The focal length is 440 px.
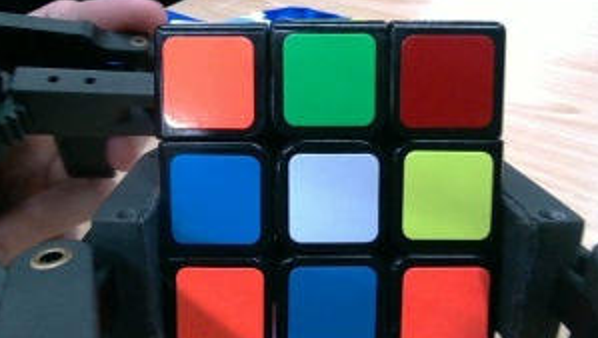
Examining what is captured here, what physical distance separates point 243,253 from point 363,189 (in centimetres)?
2.4

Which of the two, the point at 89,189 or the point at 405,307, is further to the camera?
the point at 89,189

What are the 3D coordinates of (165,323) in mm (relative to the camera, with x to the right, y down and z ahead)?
(-24, 28, 78)

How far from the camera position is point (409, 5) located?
0.44 meters

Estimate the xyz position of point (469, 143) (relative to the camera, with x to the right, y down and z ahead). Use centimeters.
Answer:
(2.9, -0.5, 7.5)

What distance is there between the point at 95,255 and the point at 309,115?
0.137 ft

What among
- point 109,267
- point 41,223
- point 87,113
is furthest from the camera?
point 41,223

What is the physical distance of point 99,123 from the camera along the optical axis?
0.407ft

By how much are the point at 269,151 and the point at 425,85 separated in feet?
0.09

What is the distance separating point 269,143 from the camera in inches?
2.96

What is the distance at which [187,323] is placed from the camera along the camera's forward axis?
0.257ft

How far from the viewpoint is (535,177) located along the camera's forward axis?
0.24m

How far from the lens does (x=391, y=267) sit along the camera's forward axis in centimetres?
7.9

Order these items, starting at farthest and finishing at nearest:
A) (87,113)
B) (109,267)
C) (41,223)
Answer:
1. (41,223)
2. (87,113)
3. (109,267)

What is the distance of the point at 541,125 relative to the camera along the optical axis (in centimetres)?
27.0

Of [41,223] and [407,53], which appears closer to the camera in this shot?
[407,53]

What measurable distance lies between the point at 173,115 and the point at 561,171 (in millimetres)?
233

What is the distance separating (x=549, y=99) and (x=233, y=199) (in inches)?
11.05

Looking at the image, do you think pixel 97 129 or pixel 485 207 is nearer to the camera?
pixel 485 207

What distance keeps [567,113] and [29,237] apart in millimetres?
296

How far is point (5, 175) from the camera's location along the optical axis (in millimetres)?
140

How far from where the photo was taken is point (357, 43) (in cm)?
7.1

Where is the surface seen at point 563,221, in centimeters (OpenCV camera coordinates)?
(4.2, 0.8, 7.2)
